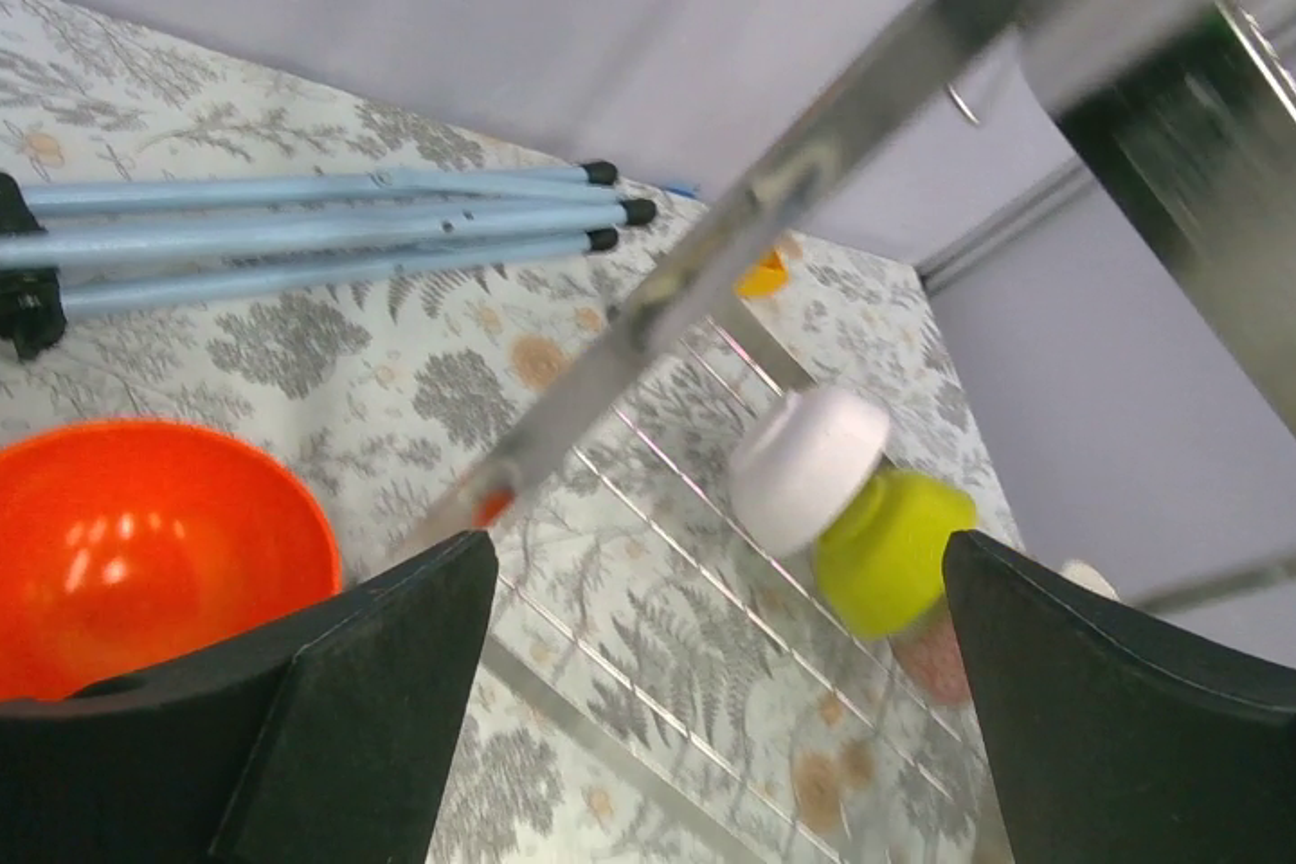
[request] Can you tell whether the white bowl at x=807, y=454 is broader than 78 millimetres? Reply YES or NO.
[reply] YES
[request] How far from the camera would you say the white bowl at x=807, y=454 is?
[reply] around 412 millimetres
